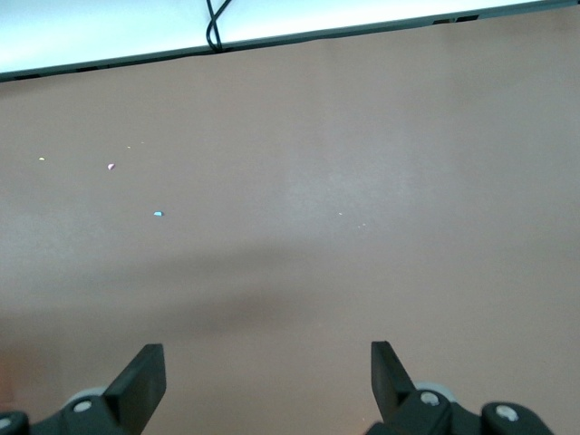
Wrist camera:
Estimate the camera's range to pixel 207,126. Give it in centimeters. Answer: 55.6 centimeters
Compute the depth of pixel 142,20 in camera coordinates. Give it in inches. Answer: 21.6 inches
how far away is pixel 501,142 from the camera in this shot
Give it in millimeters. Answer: 554 millimeters
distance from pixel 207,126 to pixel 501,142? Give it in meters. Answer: 0.469 meters
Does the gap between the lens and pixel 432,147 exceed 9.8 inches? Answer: yes
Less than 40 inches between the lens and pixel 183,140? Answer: yes
